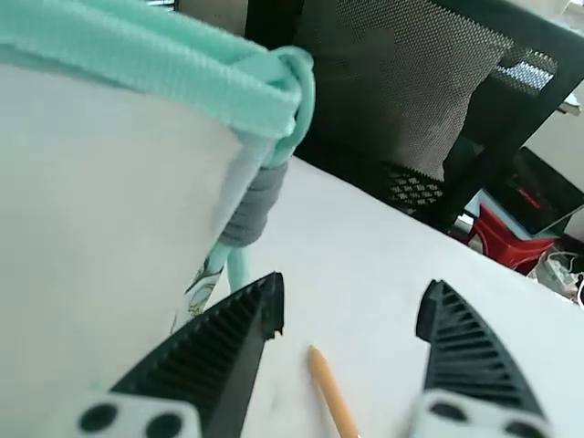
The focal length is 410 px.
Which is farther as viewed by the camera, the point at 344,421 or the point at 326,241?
the point at 326,241

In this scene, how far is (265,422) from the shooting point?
0.799ft

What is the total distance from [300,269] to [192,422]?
0.883 ft

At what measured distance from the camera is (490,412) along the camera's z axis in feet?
0.271

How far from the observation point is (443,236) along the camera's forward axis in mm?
458

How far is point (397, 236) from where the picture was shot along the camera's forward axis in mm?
427

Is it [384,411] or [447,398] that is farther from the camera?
[384,411]

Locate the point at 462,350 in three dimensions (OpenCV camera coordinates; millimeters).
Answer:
(38, 31, 96)

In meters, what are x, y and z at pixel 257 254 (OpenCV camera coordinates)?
(-0.035, 0.028, 0.336)

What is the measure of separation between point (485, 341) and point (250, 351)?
0.058 metres

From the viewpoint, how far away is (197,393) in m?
0.083

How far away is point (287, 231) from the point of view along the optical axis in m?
0.369

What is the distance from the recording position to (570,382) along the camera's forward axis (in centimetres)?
37.3

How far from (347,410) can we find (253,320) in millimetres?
180

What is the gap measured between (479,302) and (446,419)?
35.6 centimetres

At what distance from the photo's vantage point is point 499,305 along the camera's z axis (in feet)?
1.353

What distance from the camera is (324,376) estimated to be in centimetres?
27.0

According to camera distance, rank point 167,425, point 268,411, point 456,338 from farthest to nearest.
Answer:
point 268,411 > point 456,338 > point 167,425

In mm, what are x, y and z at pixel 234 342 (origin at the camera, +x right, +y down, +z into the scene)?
(-16, 30, 100)

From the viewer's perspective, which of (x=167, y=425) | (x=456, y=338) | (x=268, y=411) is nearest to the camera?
(x=167, y=425)

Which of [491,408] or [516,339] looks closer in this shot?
[491,408]

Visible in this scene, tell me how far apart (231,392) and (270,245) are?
25.8cm

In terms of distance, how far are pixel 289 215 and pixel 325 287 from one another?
0.269 ft
